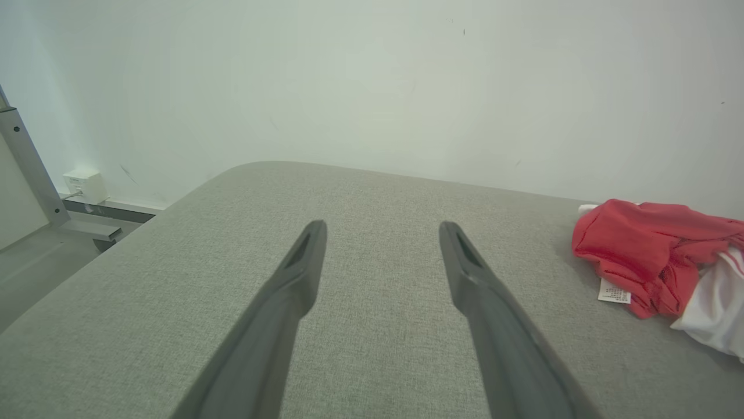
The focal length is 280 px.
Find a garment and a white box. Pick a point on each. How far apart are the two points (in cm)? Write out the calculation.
Garment: pixel (647, 242), depth: about 24.6 cm
White box: pixel (83, 179), depth: about 75.6 cm
Difference in the image plane: about 108.6 cm
Depth difference = 75.6 - 24.6 = 51.0 cm
Straight-line distance = sqrt(difference in the image plane^2 + depth difference^2) = sqrt(108.6^2 + 51.0^2) = 120.0 cm
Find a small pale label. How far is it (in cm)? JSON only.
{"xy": [613, 294], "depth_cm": 26.1}
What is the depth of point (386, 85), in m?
0.601
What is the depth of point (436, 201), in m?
0.405
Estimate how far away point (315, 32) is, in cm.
56.7
